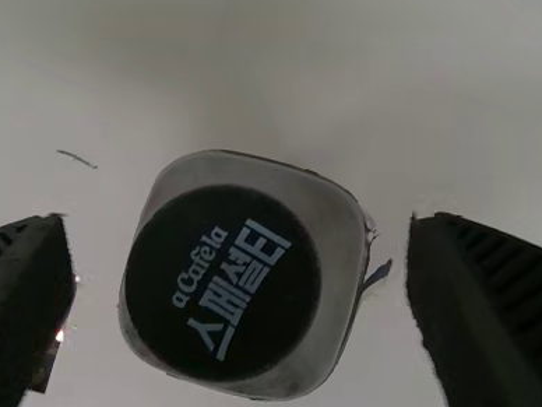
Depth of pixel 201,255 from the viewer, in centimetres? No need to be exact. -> 11 cm
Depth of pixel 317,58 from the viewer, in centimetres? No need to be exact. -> 28 cm
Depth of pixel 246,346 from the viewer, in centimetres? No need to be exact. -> 11 cm
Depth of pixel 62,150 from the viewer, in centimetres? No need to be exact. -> 28 cm
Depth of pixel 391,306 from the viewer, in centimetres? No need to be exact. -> 27 cm
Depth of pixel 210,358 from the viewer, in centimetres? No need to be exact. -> 11 cm
